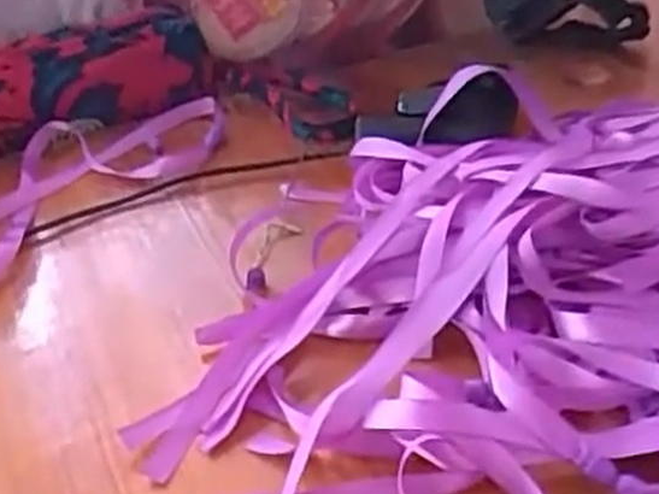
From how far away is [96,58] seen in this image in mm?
564

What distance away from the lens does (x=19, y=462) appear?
1.138 feet

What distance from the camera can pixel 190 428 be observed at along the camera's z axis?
34.4 centimetres

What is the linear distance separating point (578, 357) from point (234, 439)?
0.407 ft

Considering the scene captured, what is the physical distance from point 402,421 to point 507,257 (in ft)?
0.287

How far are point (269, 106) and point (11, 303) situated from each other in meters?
0.215

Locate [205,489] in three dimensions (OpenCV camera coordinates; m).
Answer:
(-0.043, 0.083, 0.324)

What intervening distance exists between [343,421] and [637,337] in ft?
0.340

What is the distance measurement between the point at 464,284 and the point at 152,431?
12.7 centimetres

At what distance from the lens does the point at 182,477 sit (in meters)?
0.329

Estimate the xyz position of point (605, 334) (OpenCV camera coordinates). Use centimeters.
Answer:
(9.5, 3.0, 33.2)

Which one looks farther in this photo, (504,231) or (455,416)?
(504,231)

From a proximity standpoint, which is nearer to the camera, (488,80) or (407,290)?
(407,290)

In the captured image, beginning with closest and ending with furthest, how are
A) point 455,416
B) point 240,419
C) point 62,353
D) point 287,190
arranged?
point 455,416 < point 240,419 < point 62,353 < point 287,190

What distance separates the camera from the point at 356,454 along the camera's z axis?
321mm

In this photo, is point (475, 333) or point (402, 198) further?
point (402, 198)

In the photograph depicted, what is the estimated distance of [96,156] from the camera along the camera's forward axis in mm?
539

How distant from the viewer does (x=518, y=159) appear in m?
0.404

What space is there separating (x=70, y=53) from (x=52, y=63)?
1.2cm

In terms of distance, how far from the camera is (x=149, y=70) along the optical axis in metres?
0.592

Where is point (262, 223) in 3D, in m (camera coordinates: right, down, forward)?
(-0.033, -0.011, 0.460)

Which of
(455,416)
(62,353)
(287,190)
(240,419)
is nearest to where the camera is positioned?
(455,416)

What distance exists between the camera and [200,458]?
33.4cm
